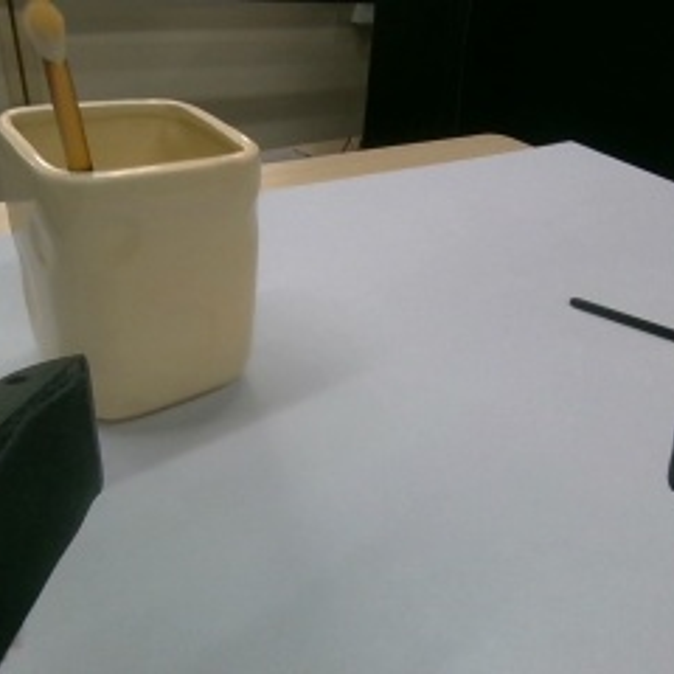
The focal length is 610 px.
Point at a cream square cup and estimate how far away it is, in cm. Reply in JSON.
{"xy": [136, 231], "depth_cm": 20.7}
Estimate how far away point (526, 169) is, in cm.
58.5
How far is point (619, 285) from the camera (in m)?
0.410
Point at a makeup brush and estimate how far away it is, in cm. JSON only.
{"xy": [51, 54], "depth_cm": 16.4}
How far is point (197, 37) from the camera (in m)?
1.494
